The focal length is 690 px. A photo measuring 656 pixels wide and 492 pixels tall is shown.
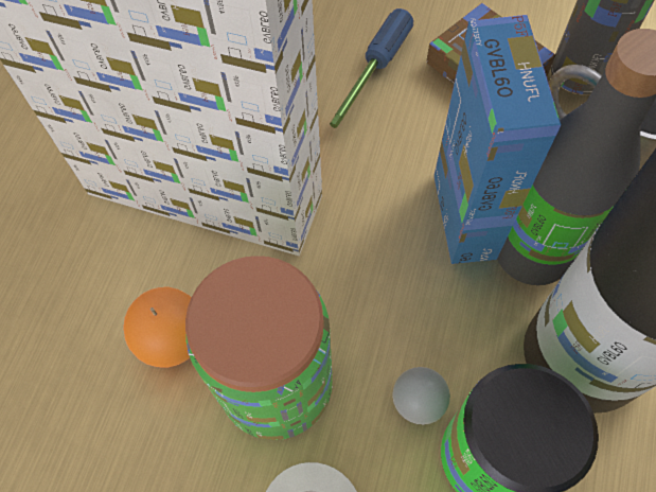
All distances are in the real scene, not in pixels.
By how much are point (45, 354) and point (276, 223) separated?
211 mm

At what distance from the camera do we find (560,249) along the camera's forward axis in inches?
19.42

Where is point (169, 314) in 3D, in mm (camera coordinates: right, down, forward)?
(-114, 49, 489)

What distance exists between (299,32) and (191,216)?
22.6 cm

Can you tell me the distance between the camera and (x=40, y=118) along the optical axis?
0.49 m

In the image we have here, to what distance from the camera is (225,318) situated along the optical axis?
0.39 m

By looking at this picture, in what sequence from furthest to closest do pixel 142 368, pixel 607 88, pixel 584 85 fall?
1. pixel 584 85
2. pixel 142 368
3. pixel 607 88

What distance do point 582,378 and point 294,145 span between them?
0.778ft

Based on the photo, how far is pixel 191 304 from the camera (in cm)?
39.4

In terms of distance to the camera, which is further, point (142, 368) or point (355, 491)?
point (142, 368)

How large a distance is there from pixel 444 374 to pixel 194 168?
238mm

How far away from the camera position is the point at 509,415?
1.311 feet

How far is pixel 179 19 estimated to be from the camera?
347 mm

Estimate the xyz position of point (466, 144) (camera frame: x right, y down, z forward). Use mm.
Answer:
(92, -67, 470)

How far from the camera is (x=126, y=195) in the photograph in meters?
0.57

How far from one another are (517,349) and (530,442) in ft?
0.47

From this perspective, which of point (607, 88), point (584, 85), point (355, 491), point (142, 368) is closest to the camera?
point (607, 88)

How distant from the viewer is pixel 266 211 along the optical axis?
0.51 meters

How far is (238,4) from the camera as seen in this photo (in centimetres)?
32.4

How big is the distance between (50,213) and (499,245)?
0.38 meters

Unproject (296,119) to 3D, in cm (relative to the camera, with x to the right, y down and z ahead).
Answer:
(-2.0, -7.9, 43.2)

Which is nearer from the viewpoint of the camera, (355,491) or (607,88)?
(607,88)
